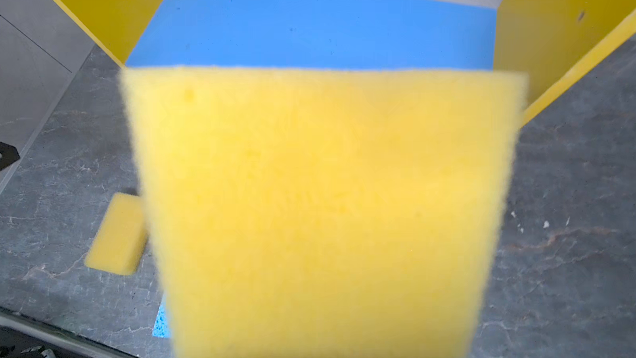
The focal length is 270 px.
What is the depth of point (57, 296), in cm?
42.1
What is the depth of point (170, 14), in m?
0.403
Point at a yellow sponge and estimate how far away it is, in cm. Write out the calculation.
Location: (116, 250)
Endpoints: (100, 227), (145, 243)
Span in the image = sqrt((145 - 100)^2 + (243 - 227)^2) = 48 px
Actual span ≈ 7.7 cm
Distance = focal length * actual span / span in the image = 270 * 7.7 / 48 = 43.3 cm
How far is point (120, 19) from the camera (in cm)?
36.0
